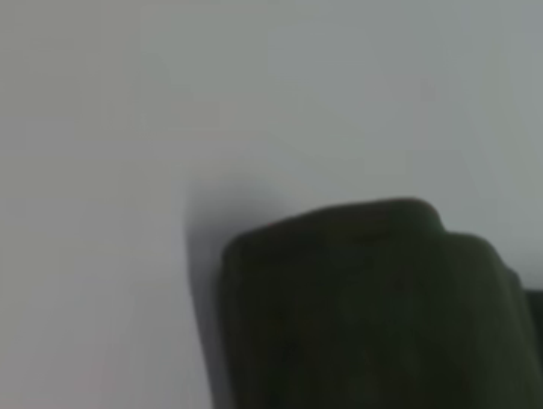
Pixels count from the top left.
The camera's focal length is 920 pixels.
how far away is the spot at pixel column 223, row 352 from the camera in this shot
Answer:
0.216 m
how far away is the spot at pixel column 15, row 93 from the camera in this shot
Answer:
0.193 m
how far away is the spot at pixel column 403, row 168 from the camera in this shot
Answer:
0.307 m
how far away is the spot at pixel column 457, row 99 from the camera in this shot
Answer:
0.357 m
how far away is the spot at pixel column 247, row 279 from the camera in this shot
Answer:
0.218 m
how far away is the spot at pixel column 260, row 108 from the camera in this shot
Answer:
0.257 m
